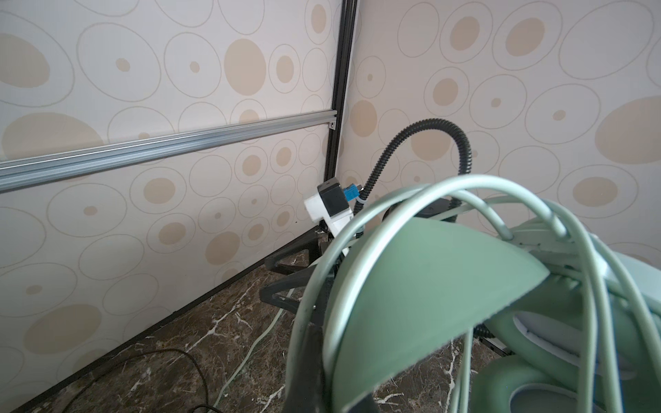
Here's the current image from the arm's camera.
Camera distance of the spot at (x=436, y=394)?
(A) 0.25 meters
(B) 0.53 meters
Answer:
B
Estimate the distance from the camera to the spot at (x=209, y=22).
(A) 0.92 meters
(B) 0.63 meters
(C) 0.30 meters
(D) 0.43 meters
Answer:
D
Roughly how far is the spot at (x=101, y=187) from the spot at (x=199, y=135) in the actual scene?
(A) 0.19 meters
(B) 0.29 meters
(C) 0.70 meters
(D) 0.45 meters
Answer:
A
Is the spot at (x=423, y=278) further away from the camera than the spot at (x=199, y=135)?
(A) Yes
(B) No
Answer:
B
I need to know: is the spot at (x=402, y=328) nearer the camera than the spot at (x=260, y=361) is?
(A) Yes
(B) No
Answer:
A
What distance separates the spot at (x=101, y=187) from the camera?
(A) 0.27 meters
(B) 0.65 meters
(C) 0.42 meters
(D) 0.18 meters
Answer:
C
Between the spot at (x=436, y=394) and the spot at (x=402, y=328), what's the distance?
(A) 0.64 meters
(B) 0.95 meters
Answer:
A
